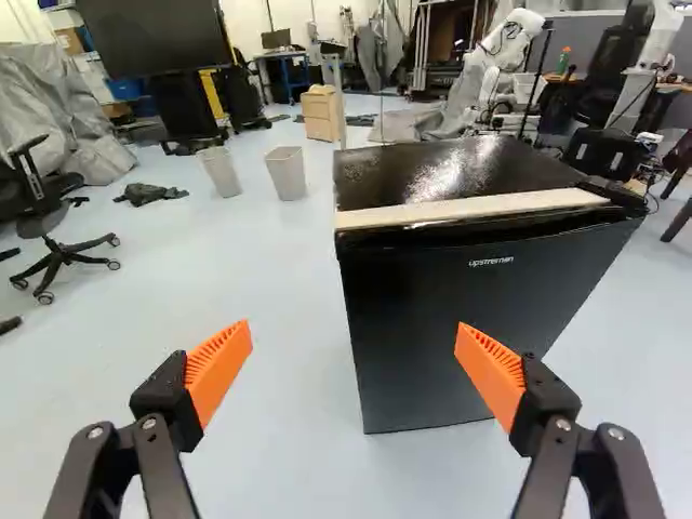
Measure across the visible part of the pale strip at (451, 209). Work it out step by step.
Real size: about 42.2 cm
Endpoints: (336, 221), (596, 195)
Size in the image = sqrt((596 - 336)^2 + (221 - 195)^2) = 261 px
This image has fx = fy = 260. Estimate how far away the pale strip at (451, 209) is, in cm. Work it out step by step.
Distance from the camera = focal length * real size / size in the image = 260 * 42.2 / 261 = 42.0 cm
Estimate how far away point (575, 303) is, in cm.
49.7
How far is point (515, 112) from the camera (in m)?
2.098
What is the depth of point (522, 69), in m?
2.169
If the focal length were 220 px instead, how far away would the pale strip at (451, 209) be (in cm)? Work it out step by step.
Distance from the camera = focal length * real size / size in the image = 220 * 42.2 / 261 = 35.6 cm
